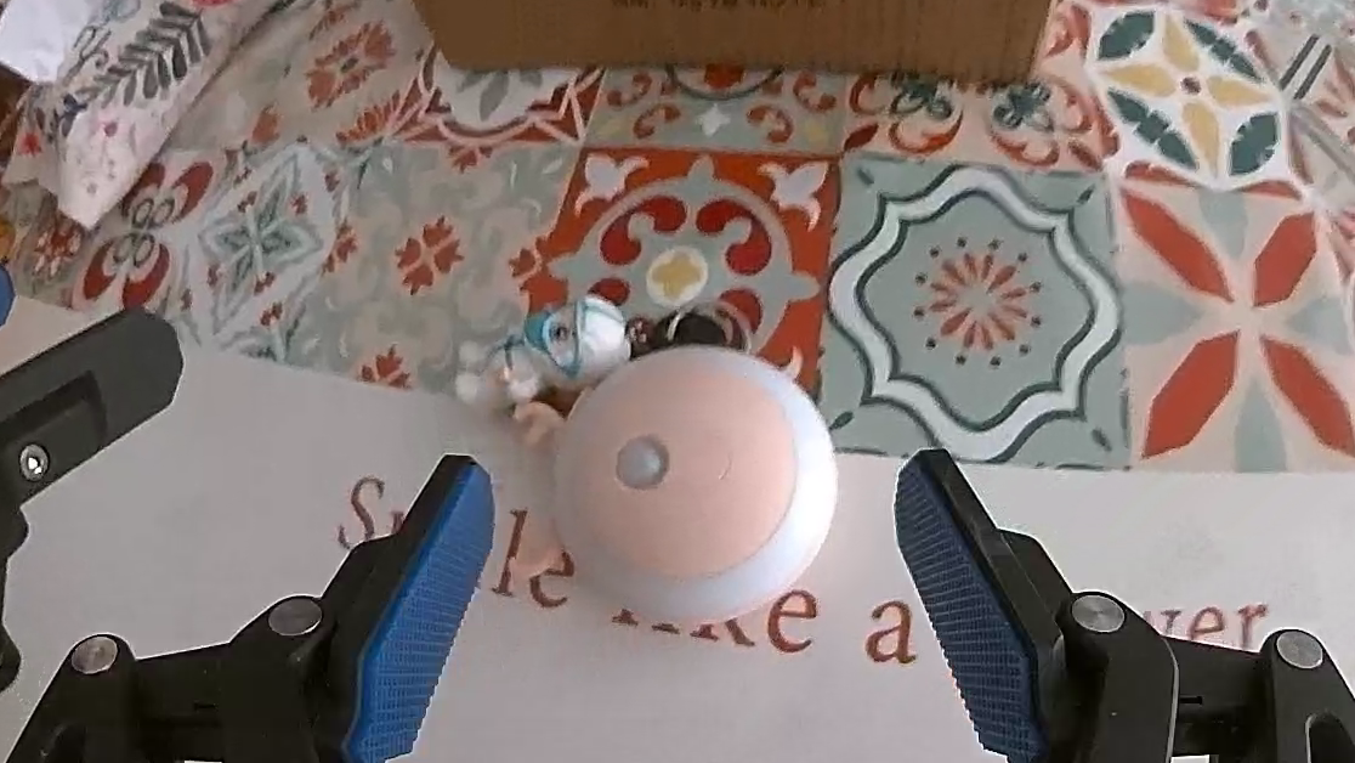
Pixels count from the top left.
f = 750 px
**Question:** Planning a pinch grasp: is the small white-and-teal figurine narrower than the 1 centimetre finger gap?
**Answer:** no

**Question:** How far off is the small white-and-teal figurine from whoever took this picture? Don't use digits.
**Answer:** twenty centimetres

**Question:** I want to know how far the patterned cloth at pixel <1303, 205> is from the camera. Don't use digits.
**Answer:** twenty centimetres

